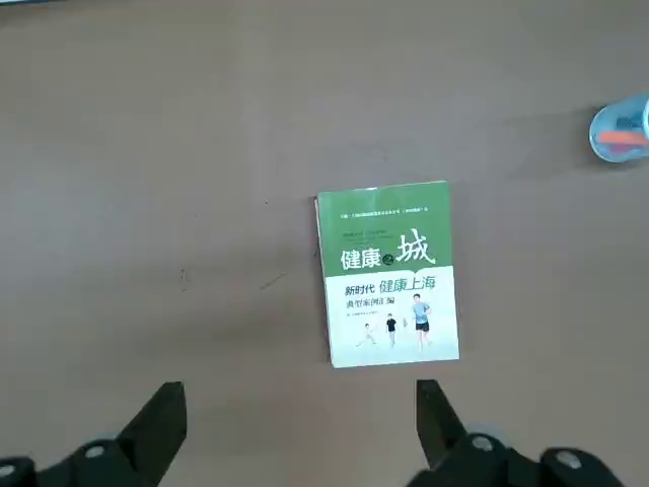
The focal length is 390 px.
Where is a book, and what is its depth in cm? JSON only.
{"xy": [386, 253], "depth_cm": 52.3}
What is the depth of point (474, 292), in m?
0.57
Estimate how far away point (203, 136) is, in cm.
55.2
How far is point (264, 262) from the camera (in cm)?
56.6
